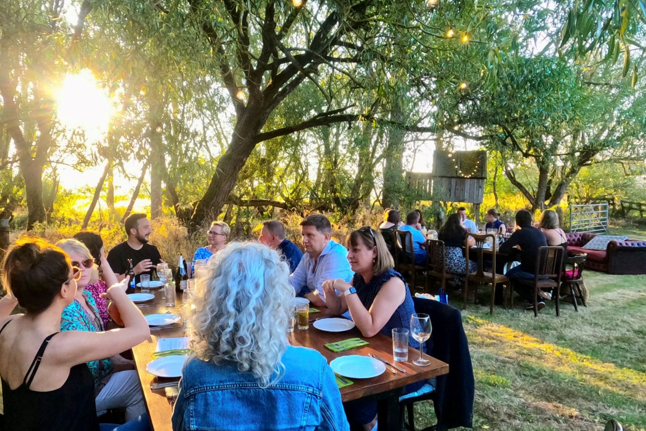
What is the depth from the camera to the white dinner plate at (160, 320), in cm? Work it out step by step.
Edge pixels: (145, 320), (180, 317)
Physical size across the line of sight ≈ 21.8 cm
Size in the image = sqrt((180 - 145)^2 + (320 - 317)^2) = 35 px
Focal length ≈ 420 px
Distance from the camera = focal length * physical size / size in the image = 420 * 21.8 / 35 = 261.6 cm
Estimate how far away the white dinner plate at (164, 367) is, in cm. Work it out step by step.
Edge pixels: (146, 366), (183, 366)
Physical size across the line of sight ≈ 17.0 cm
Size in the image = 183 - 146 = 37 px
Distance from the camera = focal length * physical size / size in the image = 420 * 17.0 / 37 = 193.0 cm
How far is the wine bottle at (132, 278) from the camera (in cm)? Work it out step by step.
Edge pixels: (131, 259), (129, 293)
Physical size across the line of sight ≈ 31.5 cm
Size in the image = sqrt((131 - 129)^2 + (293 - 259)^2) = 34 px
Distance from the camera = focal length * physical size / size in the image = 420 * 31.5 / 34 = 389.1 cm
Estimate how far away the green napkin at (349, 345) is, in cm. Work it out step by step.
Edge pixels: (328, 348), (365, 340)
Physical size across the line of sight ≈ 20.0 cm
Size in the image = sqrt((365 - 328)^2 + (348 - 340)^2) = 38 px
Distance from the camera = focal length * physical size / size in the image = 420 * 20.0 / 38 = 221.1 cm
